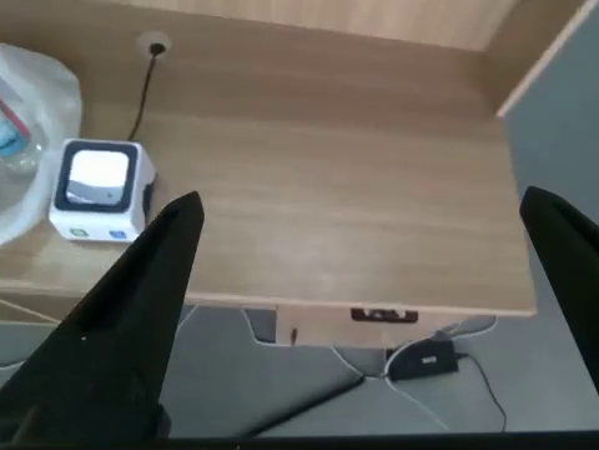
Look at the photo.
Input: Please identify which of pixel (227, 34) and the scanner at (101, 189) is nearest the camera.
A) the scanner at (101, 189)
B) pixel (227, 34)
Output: A
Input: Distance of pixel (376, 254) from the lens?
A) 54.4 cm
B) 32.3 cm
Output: A
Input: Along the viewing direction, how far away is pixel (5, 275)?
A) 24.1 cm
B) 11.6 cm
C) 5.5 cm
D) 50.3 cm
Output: D
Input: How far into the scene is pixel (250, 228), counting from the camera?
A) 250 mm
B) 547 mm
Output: B
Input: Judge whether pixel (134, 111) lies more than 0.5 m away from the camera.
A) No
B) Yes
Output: B
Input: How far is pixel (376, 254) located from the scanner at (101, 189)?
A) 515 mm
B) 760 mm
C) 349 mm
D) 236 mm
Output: C
